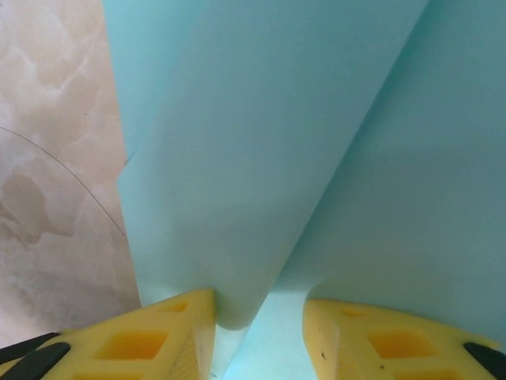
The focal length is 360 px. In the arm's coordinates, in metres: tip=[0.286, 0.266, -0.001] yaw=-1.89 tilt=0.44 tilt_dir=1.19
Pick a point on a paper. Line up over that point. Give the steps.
Paper: at (339, 112)
Going straight down, the gripper lands at: (268, 305)
Gap right in the picture ≈ 0.014 m
Gap up in the picture ≈ 0.053 m
Picture right, in the arm's axes = (cos(yaw), sin(yaw)) = (cos(-1.89), sin(-1.89)) = (-0.314, -0.949)
Picture up, in the arm's axes = (-sin(yaw), cos(yaw)) = (0.949, -0.314)
Move = gap right × picture right + gap up × picture up = 0.014 × (-0.314, -0.949) + 0.053 × (0.949, -0.314) = (0.046, -0.030) m
New position = tip + move = (0.286, 0.266) + (0.046, -0.030) = (0.332, 0.236) m
Distance to move = √(0.046² + (-0.030)²) = 0.055 m
Lined up before moving (within 0.02 m)? 0.055 ≥ 0.02, so no
